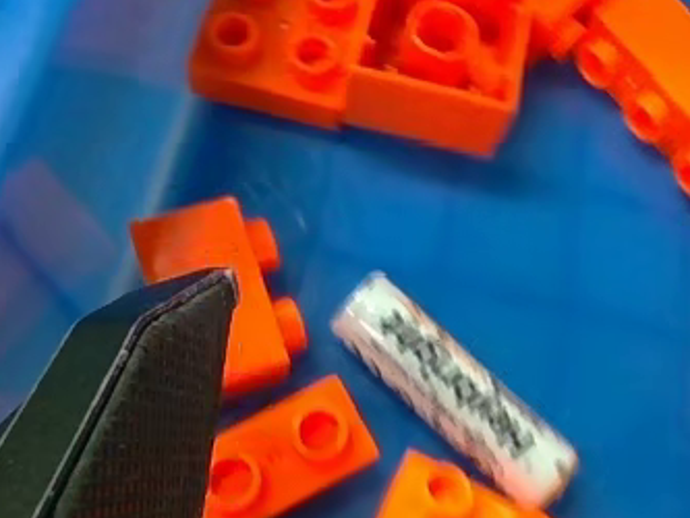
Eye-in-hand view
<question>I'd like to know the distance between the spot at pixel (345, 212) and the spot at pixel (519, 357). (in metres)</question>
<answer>I get 0.043 m.</answer>
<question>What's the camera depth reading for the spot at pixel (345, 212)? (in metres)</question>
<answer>Its depth is about 0.158 m.</answer>
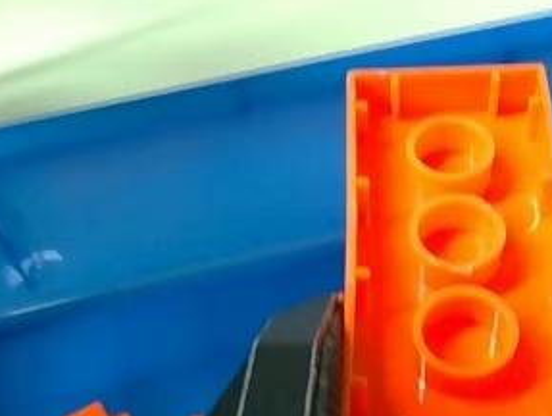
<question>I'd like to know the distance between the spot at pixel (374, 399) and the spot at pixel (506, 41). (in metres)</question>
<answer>I get 0.136 m.</answer>
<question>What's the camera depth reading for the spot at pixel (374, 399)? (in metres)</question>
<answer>Its depth is about 0.087 m.</answer>
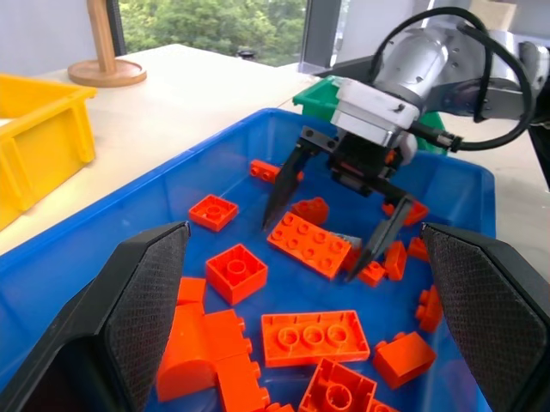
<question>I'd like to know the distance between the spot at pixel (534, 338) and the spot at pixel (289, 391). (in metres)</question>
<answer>I get 0.148 m.</answer>
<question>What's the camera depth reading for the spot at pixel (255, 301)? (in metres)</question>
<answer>Its depth is about 0.224 m.</answer>
